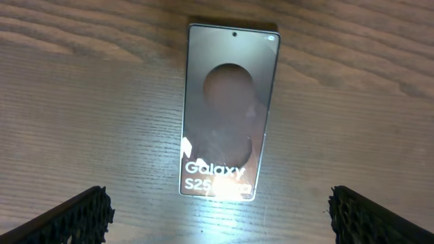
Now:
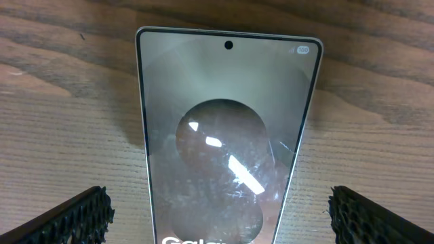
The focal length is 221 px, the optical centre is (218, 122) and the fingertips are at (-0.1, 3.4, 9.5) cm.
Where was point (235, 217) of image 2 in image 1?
[235, 145]
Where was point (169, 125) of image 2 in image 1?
[199, 79]
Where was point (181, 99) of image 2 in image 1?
[207, 64]
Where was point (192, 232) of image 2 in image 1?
[206, 157]
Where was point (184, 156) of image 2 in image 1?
[206, 100]
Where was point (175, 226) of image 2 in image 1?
[195, 151]
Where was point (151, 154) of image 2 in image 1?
[187, 99]
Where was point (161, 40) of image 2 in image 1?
[200, 30]
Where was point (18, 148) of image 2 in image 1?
[103, 97]
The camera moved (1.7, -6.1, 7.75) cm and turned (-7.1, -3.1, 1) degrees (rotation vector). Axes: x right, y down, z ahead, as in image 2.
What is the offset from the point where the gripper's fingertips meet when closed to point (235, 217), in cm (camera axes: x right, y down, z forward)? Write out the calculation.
Same point in image 1: (235, 145)
Lens distortion: small
Without the rotation = (235, 145) rotated by (7.1, 3.1, -1) degrees = (247, 117)
Shift in y = 117 − 217 = -100 px
Pixels from centre = 117 − 122 = -5 px
Depth = (focal length × move down − pixels from centre × move ahead) ÷ shift = (221 × (-6.1) − (-5) × 7.75) ÷ (-100) = (-1348.1 − (-38.75)) ÷ (-100) = -1309.35 ÷ (-100) = 13.1 cm
Right of the camera = (x − centre x) × depth ÷ focal length = (235 − 218) × 13.1 ÷ 221 = 1.0 cm
Down from the camera = (y − centre y) × depth ÷ focal length = (217 − 122) × 13.1 ÷ 221 = 5.6 cm
From the fingertips = (right, down, depth) − fingertips = (1.0, 5.6, 13.1) − (-0.1, 3.4, 9.5) = (1.1, 2.2, 3.6) cm
If I closed now, would that point be between the fingertips? no
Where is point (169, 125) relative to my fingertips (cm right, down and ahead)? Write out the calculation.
Same point in image 1: (199, 79)
Lens distortion: small
Without the rotation = (199, 79) rotated by (7.1, 3.1, -1) degrees = (210, 50)
Shift in y = 50 − 125 = -75 px
Pixels from centre = 50 − 122 = -72 px
Depth = (focal length × move down − pixels from centre × move ahead) ÷ shift = (221 × (-6.1) − (-72) × 7.75) ÷ (-75) = (-1348.1 − (-558)) ÷ (-75) = -790.1 ÷ (-75) = 10.5 cm
Right of the camera = (x − centre x) × depth ÷ focal length = (169 − 218) × 10.5 ÷ 221 = -2.3 cm
Down from the camera = (y − centre y) × depth ÷ focal length = (125 − 122) × 10.5 ÷ 221 = 0.1 cm
From the fingertips = (right, down, depth) − fingertips = (-2.3, 0.1, 10.5) − (-0.1, 3.4, 9.5) = (-2.2, -3.3, 1.0) cm
If I closed now, would that point be between the fingertips? no
